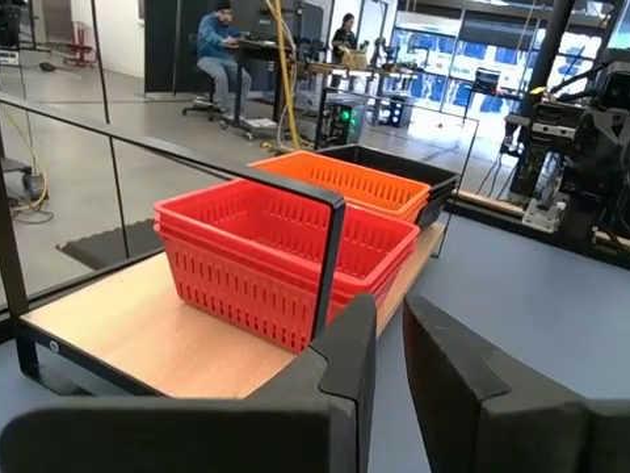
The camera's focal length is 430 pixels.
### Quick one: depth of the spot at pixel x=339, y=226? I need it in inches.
6.2 inches from the camera.

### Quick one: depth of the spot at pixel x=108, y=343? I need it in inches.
10.6 inches from the camera.

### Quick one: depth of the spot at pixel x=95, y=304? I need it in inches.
11.9 inches from the camera.

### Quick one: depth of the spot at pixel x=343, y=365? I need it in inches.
2.6 inches from the camera.

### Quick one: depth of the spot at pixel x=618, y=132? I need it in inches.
18.6 inches from the camera.

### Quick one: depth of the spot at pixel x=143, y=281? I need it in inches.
13.1 inches from the camera.

